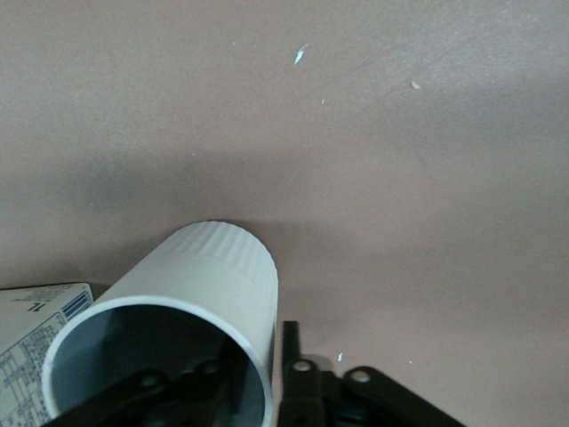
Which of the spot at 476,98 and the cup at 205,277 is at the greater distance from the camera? The spot at 476,98, it's more distant.
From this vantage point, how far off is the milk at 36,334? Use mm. 174 mm from the camera.
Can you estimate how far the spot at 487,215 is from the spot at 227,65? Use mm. Around 168 mm.
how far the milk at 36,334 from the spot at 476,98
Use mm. 259 mm or so.
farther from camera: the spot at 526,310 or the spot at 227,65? I think the spot at 526,310.
